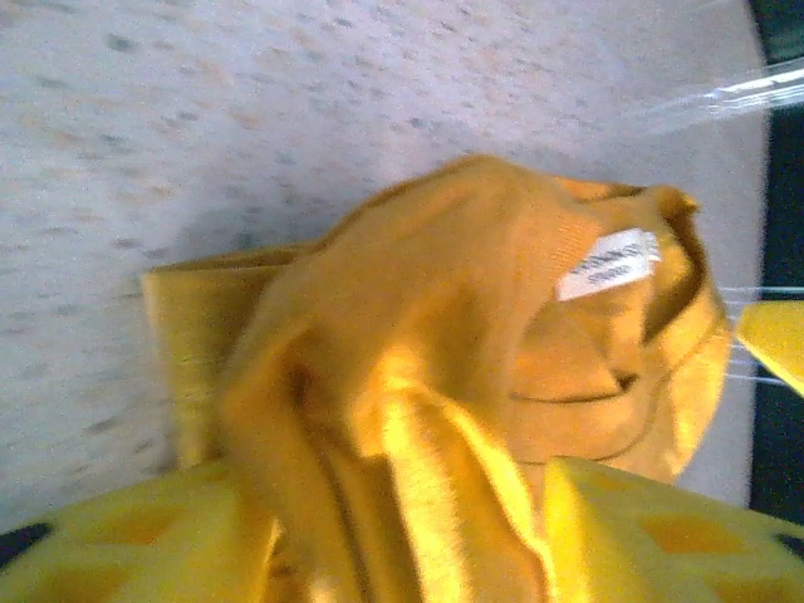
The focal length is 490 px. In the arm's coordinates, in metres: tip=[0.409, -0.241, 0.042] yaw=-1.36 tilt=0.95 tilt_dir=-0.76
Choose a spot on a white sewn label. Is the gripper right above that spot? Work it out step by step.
White sewn label: at (618, 260)
Going straight down, the gripper lands at: (408, 480)
Gap right in the picture ≈ 0.093 m
Gap up in the picture ≈ 0.048 m
Picture right, in the arm's axes = (cos(yaw), sin(yaw)) = (cos(-1.36), sin(-1.36)) = (0.209, -0.978)
Picture up, in the arm's axes = (-sin(yaw), cos(yaw)) = (0.978, 0.209)
Move = gap right · picture right + gap up · picture up = 0.093 · (0.209, -0.978) + 0.048 · (0.978, 0.209) = (0.066, -0.081) m
New position = tip + move = (0.409, -0.241) + (0.066, -0.081) = (0.475, -0.322) m
Length of the move = √(0.066² + (-0.081)²) = 0.104 m
Lined up (within 0.02 m)? 0.104 ≥ 0.02, so no
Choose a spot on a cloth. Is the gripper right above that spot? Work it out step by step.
Cloth: at (390, 373)
Going straight down, the gripper lands at: (408, 480)
Gap right in the picture ≈ -0.013 m
Gap up in the picture ≈ 0.022 m
Picture right, in the arm's axes = (cos(yaw), sin(yaw)) = (cos(-1.36), sin(-1.36)) = (0.209, -0.978)
Picture up, in the arm's axes = (-sin(yaw), cos(yaw)) = (0.978, 0.209)
Move = gap right · picture right + gap up · picture up = -0.013 · (0.209, -0.978) + 0.022 · (0.978, 0.209) = (0.019, 0.017) m
New position = tip + move = (0.409, -0.241) + (0.019, 0.017) = (0.428, -0.224) m
Length of the move = √(0.019² + 0.017²) = 0.025 m
Lined up (within 0.02 m)? 0.025 ≥ 0.02, so no
